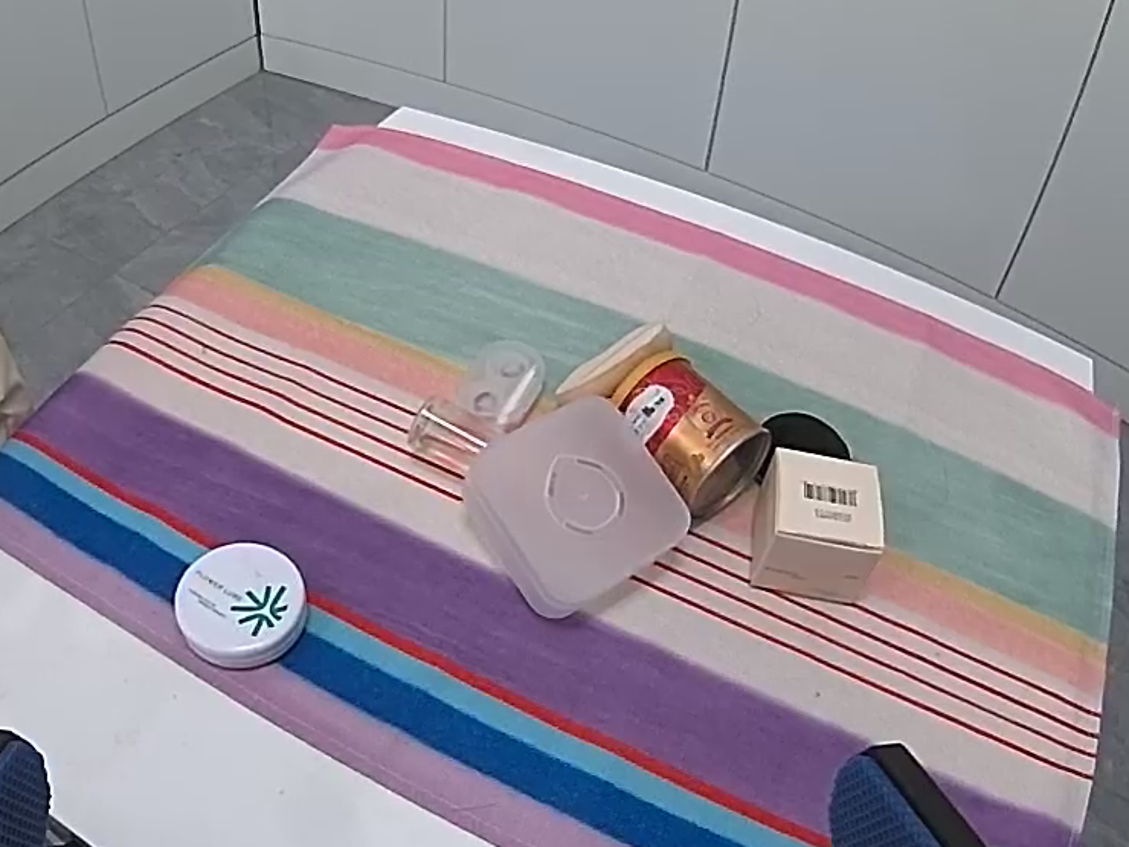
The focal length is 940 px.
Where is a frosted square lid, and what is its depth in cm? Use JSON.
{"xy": [568, 499], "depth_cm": 39.9}
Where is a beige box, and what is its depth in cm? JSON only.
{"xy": [813, 521], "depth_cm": 38.0}
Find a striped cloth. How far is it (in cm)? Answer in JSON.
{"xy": [653, 748], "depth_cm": 36.1}
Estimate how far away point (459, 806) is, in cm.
34.8
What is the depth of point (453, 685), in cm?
38.2
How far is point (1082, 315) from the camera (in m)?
1.057
